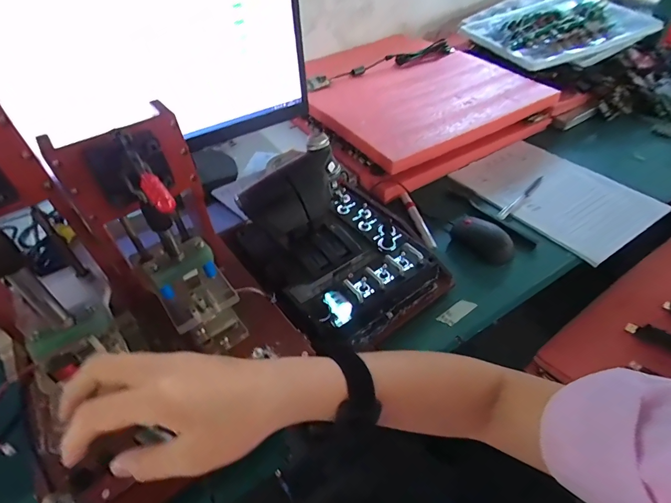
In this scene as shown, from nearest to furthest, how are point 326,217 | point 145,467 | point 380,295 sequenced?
1. point 145,467
2. point 380,295
3. point 326,217

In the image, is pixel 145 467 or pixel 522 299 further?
pixel 522 299

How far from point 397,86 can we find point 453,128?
6.65 inches

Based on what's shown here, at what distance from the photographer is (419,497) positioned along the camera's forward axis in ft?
1.975

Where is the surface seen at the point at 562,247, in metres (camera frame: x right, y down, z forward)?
(0.340, -0.006, 0.570)

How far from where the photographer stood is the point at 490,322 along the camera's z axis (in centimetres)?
50.5

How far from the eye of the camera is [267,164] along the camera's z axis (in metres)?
0.700

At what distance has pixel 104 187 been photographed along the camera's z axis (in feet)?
1.042

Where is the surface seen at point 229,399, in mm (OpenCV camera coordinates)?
(-67, 94, 240)

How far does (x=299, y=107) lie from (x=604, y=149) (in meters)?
0.642

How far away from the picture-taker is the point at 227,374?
0.817 ft

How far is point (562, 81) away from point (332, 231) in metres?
0.662

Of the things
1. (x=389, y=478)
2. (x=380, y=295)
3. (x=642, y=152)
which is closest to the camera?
(x=380, y=295)

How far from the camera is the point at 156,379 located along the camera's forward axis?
0.753 ft

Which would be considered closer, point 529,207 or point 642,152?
point 529,207

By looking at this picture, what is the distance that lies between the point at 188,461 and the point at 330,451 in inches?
17.92

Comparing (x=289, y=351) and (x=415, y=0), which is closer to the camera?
(x=289, y=351)

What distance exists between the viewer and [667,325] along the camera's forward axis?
22.49 inches

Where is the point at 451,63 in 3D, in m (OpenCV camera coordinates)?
(0.242, -0.394, 0.794)

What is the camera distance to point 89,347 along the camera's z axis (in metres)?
0.343

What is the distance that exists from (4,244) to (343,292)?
12.15 inches

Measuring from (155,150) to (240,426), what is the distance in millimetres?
235

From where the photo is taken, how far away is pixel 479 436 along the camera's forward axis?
13.09 inches
